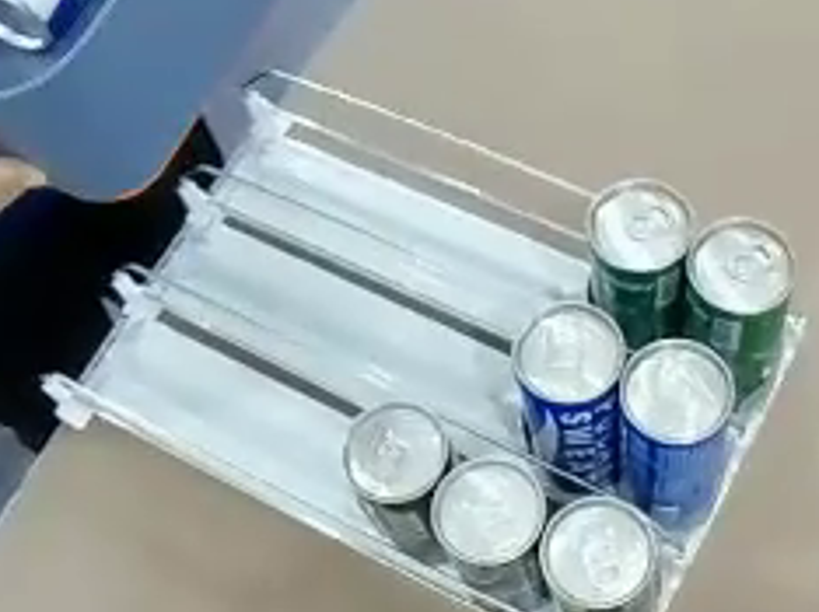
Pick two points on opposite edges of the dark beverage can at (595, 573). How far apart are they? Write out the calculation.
True span ≈ 5.0 cm
Endpoints: (544, 573), (656, 573)
Span in the image = 656 - 544 = 112 px
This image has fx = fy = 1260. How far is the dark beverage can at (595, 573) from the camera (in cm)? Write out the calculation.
Distance = focal length · true span / span in the image = 1260 · 5.0 / 112 = 56.2 cm
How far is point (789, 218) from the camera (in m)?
0.742
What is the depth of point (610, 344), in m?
0.571
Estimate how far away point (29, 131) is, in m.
0.474
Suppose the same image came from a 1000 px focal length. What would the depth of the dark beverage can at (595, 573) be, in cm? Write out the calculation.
Distance = focal length · true span / span in the image = 1000 · 5.0 / 112 = 44.6 cm
